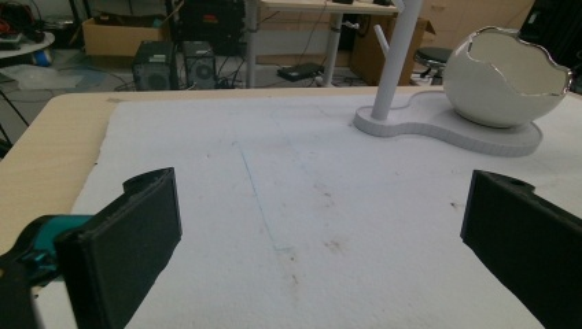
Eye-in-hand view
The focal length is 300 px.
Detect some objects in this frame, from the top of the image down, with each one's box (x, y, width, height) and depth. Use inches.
1. white mug tree stand: [354, 0, 188, 156], 15.5 in
2. cardboard box: [350, 15, 85, 71], 95.8 in
3. cardboard box: [82, 16, 88, 42], 80.3 in
4. white ceramic bowl: [443, 27, 129, 100], 13.0 in
5. black speaker: [132, 41, 46, 49], 53.0 in
6. black speaker: [183, 41, 34, 48], 60.4 in
7. black stool: [415, 47, 37, 38], 60.7 in
8. black power adapter: [277, 63, 47, 19], 94.2 in

